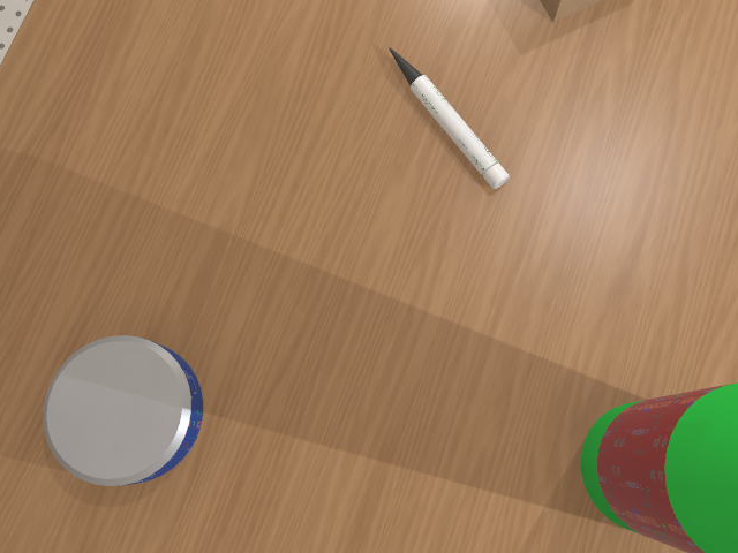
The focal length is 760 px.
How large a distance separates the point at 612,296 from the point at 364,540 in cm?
21.1

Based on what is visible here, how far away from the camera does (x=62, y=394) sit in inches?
17.14

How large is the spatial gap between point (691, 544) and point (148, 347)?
29.9cm

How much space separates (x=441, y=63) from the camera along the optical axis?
50.7 cm

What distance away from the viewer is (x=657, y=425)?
32.7 cm

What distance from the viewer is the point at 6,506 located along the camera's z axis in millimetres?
458

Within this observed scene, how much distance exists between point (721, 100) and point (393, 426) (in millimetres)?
302

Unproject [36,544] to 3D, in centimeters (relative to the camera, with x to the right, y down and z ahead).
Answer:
(-19.6, 15.8, 45.2)

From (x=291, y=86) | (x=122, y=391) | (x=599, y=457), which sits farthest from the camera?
(x=291, y=86)

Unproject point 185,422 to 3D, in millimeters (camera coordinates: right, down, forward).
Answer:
(-104, 82, 431)

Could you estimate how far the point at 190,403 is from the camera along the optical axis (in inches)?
17.11

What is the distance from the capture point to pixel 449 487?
1.468 ft

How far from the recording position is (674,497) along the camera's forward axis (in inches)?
11.50

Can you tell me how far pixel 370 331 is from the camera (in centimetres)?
47.0

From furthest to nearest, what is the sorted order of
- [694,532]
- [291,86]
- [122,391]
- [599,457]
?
[291,86]
[122,391]
[599,457]
[694,532]

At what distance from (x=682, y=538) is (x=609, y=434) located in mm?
95

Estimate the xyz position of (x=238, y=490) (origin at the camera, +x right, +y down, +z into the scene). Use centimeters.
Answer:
(-7.8, 12.7, 45.3)

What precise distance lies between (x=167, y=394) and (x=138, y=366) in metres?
0.024

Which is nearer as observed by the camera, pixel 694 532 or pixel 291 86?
pixel 694 532

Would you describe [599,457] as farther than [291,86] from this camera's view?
No

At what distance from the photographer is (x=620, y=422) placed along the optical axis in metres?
0.392

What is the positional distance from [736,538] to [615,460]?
0.120 m
